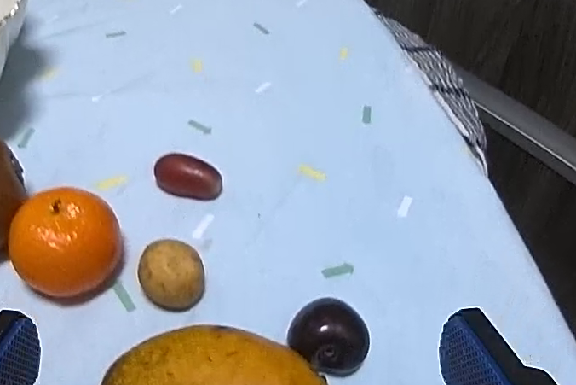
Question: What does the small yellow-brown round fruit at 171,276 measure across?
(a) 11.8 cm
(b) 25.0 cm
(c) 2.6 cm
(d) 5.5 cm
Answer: (c)

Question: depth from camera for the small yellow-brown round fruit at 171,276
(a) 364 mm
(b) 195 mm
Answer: (b)

